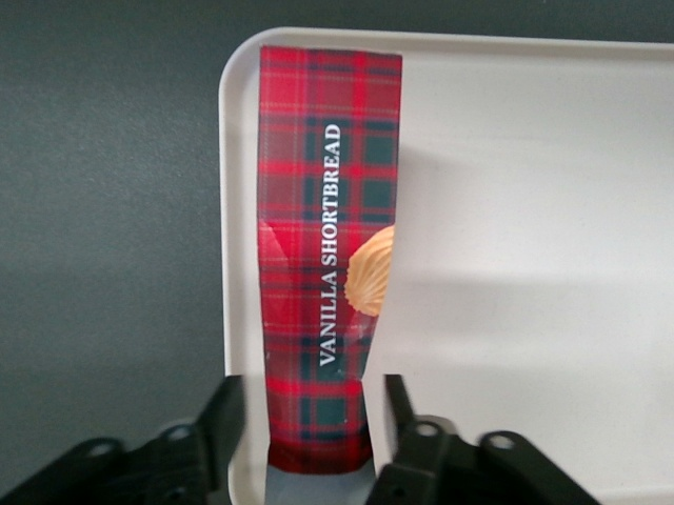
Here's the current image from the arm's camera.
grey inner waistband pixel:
not visible
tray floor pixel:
(x=526, y=210)
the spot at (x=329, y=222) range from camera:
11 cm
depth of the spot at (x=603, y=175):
23 cm
